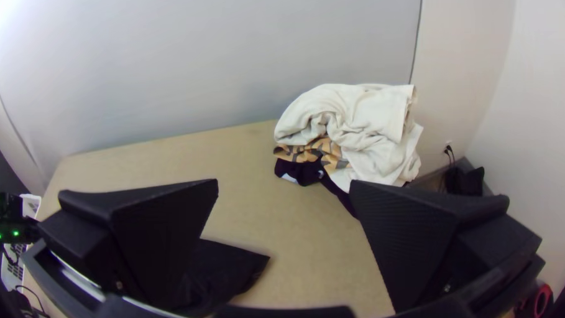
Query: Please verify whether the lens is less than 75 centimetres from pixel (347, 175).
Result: Yep.
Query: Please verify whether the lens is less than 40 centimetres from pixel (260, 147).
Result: Nope.
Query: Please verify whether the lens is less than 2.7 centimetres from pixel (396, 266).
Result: Nope.
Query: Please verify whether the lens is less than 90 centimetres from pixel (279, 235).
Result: Yep.
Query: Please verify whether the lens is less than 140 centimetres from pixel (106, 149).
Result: Yep.
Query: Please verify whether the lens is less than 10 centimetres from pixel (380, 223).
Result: Yep.
